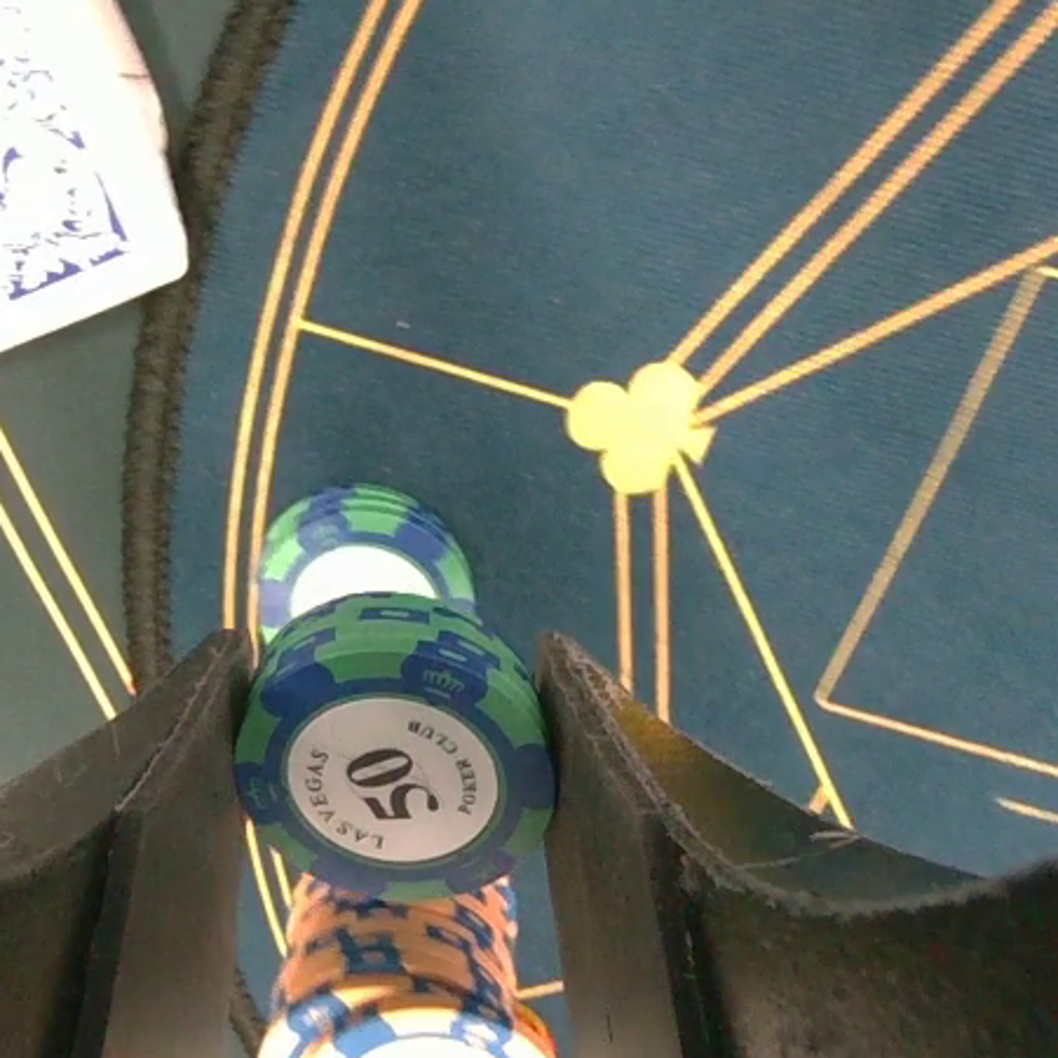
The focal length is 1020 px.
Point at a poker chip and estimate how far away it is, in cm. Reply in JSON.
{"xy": [355, 540], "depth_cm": 18.2}
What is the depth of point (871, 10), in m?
0.156
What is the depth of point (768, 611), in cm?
19.5
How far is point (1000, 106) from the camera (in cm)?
16.0
